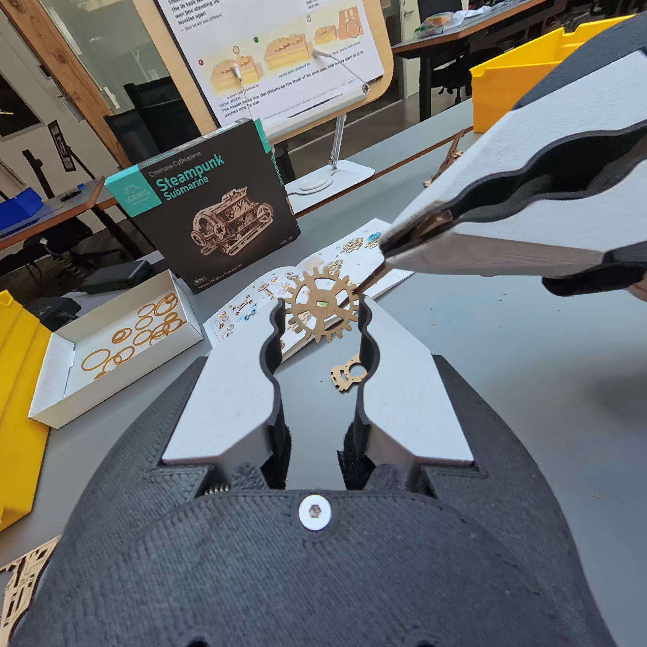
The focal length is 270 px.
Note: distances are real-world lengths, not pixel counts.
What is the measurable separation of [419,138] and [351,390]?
640 millimetres

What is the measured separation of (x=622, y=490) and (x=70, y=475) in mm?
432

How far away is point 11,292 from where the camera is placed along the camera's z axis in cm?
223.0

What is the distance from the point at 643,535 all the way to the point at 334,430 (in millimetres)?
179

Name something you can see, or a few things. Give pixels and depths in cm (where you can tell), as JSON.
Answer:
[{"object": "cut wooden sheet", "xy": [21, 577], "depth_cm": 20.8}, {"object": "round wooden gear", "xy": [308, 316]}, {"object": "dark model box", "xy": [210, 206], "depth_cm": 36.3}, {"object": "open instruction booklet", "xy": [245, 311]}, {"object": "grey table", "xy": [490, 367], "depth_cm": 22.2}, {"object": "white tray", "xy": [52, 378], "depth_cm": 34.2}]

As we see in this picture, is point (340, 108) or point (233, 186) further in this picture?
point (340, 108)

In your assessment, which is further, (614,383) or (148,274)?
(148,274)

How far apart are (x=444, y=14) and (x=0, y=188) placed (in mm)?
4849

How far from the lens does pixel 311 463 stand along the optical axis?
0.21 m

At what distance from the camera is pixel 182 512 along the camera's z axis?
0.05m

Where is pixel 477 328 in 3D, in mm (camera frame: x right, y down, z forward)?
(142, 4, 250)

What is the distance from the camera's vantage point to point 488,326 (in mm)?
249

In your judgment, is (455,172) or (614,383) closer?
(455,172)

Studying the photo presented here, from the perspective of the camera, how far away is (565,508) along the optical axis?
15.6cm

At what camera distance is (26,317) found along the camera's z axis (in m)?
0.37

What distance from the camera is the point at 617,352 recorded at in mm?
204

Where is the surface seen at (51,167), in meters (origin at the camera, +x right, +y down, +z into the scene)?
(-3.299, -1.894, 3.291)

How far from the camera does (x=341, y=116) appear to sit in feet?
1.61
